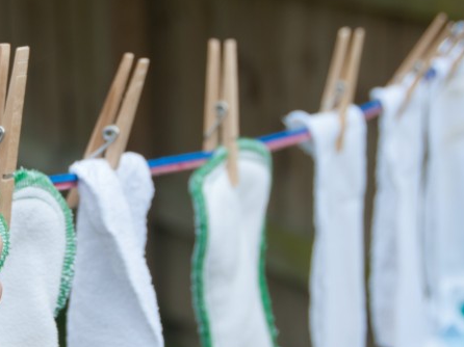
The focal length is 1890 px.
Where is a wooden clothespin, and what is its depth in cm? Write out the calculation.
Position in the image: (2, 127)
Edge pixels: (7, 224), (9, 46)
Span in the image = sqrt((9 - 7)**2 + (224 - 46)**2) = 178 px
True span ~ 8.3 cm
Depth = focal length * true span / span in the image = 1890 * 8.3 / 178 = 88.1 cm
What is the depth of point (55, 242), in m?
0.921
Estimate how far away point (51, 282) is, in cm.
92.5
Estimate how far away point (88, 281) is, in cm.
97.6
